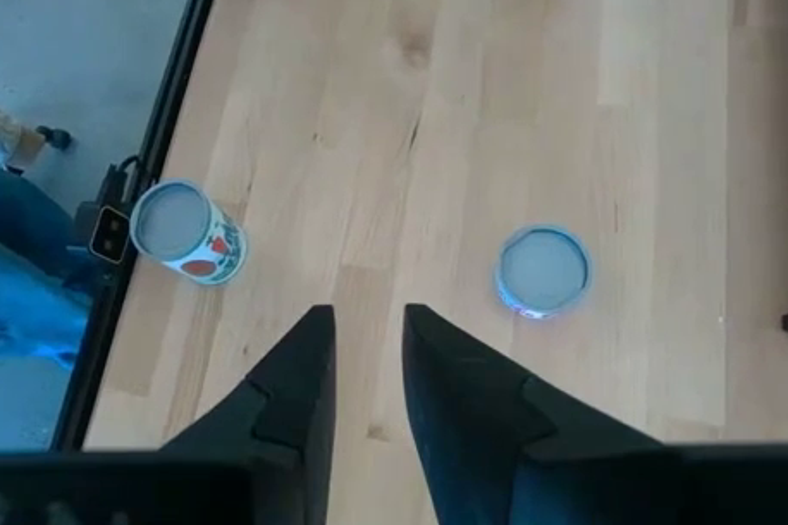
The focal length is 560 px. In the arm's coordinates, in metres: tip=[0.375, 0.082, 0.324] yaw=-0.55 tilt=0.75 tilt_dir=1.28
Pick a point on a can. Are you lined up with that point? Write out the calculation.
Can: at (184, 233)
Spot straight below the gripper: (440, 414)
Offset right in the picture ≈ -0.178 m
Offset up in the picture ≈ 0.130 m
Picture right, in the arm's axes = (cos(yaw), sin(yaw)) = (cos(-0.55), sin(-0.55)) = (0.853, -0.523)
Picture up, in the arm's axes = (-sin(yaw), cos(yaw)) = (0.523, 0.853)
Move = offset right × picture right + offset up × picture up = -0.178 × (0.853, -0.523) + 0.130 × (0.523, 0.853) = (-0.084, 0.204) m
Goal = tip + move = (0.375, 0.082) + (-0.084, 0.204) = (0.291, 0.286) m
Distance to move = √((-0.084)² + 0.204²) = 0.221 m
Lined up (within 0.02 m)? 0.221 ≥ 0.02, so no
